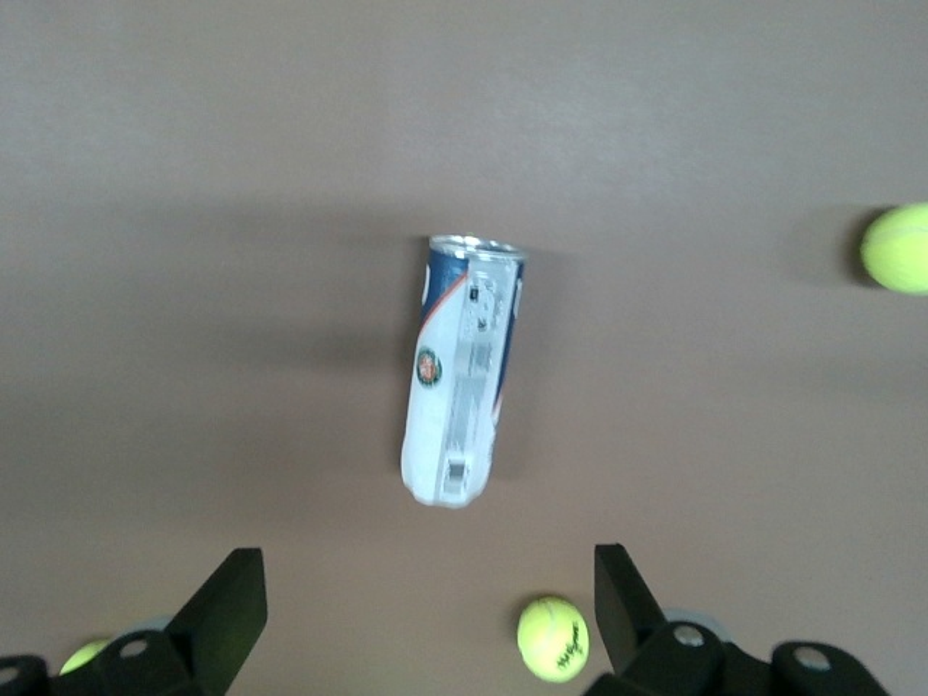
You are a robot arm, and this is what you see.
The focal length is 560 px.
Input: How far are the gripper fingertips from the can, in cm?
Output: The can is 25.6 centimeters away.
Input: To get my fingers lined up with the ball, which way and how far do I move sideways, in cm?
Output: 9.2 centimeters right, more or less.
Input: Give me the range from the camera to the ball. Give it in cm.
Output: It's 51.2 centimeters away.
